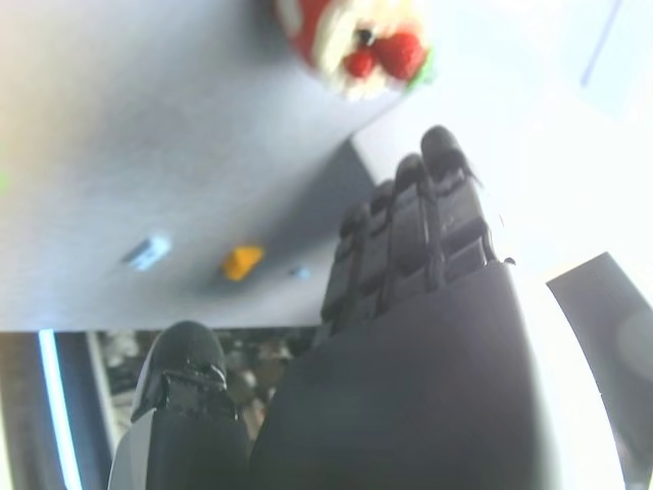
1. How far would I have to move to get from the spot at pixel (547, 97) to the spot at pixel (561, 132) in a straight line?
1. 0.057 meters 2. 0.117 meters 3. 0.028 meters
3. 0.028 meters
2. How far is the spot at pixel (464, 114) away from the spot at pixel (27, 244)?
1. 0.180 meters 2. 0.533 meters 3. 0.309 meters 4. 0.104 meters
3. 0.309 meters
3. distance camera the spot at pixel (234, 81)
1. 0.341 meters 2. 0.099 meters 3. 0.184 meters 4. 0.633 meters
3. 0.184 meters
